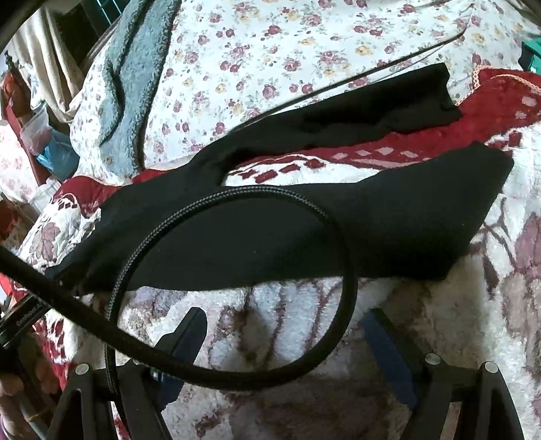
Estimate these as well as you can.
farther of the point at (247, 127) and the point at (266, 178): the point at (247, 127)
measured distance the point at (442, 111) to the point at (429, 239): 10.6 in
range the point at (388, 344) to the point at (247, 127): 14.2 in
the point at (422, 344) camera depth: 3.4 in
